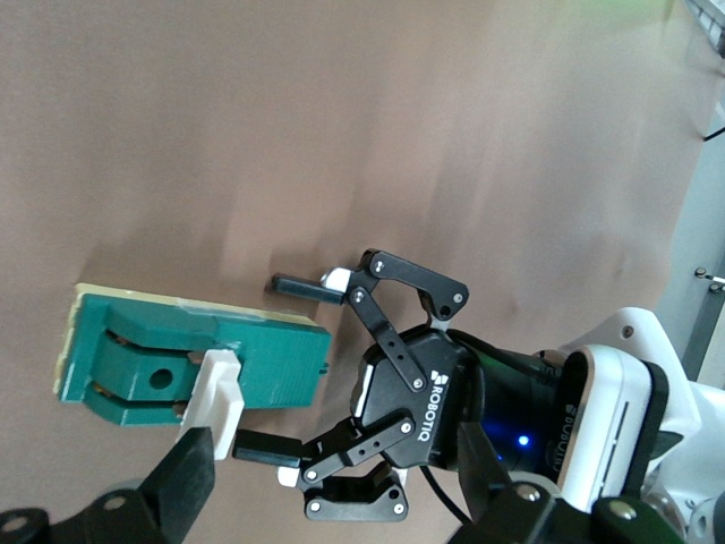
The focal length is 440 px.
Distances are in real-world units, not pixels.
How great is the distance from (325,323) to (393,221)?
0.257ft

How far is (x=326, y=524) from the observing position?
1.046 ft

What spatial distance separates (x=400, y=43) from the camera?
253 mm

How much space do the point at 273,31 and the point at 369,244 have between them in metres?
0.128

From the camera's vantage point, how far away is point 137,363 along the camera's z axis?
162 millimetres

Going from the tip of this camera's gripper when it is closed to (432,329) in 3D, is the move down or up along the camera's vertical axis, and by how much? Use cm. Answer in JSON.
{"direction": "up", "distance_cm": 2.9}

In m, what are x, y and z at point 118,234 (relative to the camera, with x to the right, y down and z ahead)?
(-0.108, -0.017, 0.190)

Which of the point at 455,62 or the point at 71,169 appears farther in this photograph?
the point at 455,62

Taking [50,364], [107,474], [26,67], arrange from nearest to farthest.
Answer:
1. [26,67]
2. [50,364]
3. [107,474]

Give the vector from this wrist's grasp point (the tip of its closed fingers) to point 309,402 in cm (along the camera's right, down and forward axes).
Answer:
(-1.9, 1.0, 7.4)

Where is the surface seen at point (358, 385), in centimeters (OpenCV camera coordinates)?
(-0.4, 6.2, 24.4)

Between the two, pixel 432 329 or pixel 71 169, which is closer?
pixel 71 169

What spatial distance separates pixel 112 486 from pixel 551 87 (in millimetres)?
396

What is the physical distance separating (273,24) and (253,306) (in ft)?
0.463

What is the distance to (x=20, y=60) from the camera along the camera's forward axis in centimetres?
15.8

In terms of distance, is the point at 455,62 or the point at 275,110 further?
the point at 455,62

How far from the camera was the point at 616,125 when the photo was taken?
424 millimetres

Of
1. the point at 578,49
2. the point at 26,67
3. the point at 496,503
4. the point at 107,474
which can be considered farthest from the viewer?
the point at 578,49

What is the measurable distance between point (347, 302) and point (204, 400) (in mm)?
90

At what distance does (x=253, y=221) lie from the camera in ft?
0.742

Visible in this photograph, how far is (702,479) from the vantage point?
0.221 metres

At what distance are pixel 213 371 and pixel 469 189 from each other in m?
0.226

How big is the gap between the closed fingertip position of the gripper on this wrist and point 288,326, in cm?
7.3

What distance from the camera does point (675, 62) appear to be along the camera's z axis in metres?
0.467

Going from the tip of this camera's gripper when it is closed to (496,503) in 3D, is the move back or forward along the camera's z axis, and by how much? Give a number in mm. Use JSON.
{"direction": "back", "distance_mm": 62}

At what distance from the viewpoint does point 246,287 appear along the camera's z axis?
0.233 m

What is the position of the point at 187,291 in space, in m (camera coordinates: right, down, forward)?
(-0.087, 0.009, 0.214)
